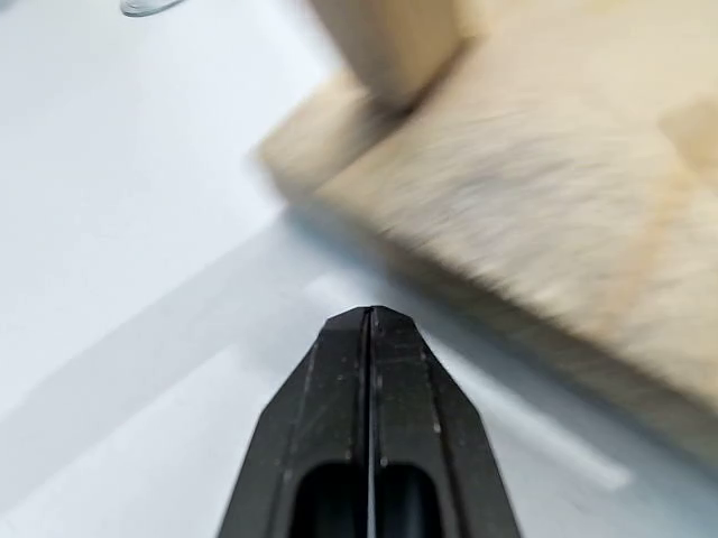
> For this image, determine the depth of pixel x=109, y=442. Reply in plain English.
Close to 97 mm.
> For this image, determine the depth of pixel x=463, y=197. Reply in plain English.
Close to 80 mm.
> For this image, determine the depth of pixel x=546, y=482. Reply in plain English.
Close to 75 mm.
> For this image, determine the depth of pixel x=513, y=436. Reply in plain English.
Close to 79 mm.
> For this image, determine the depth of pixel x=71, y=360. Reply in plain English.
Close to 112 mm.
